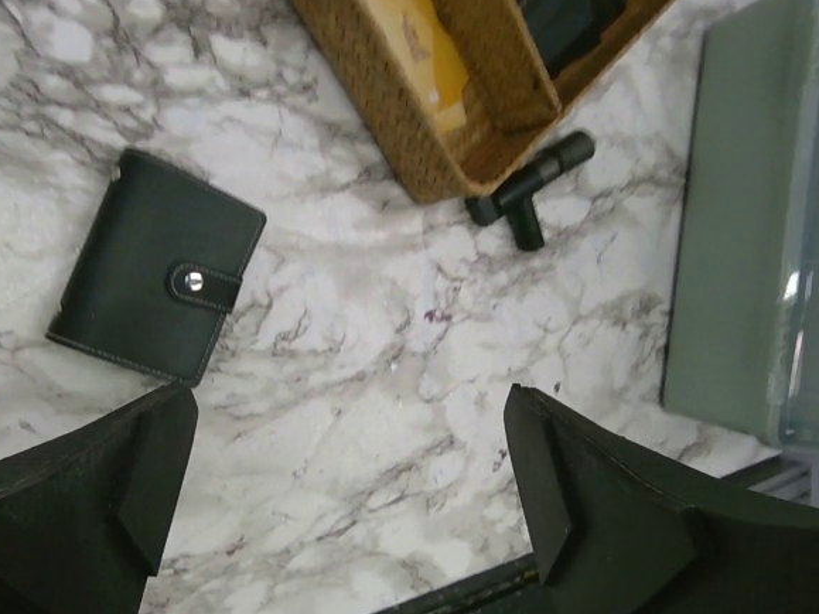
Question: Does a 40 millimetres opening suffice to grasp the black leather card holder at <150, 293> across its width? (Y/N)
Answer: N.

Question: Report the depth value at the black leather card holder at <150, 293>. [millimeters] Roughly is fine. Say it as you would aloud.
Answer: Two hundred eighty millimetres.

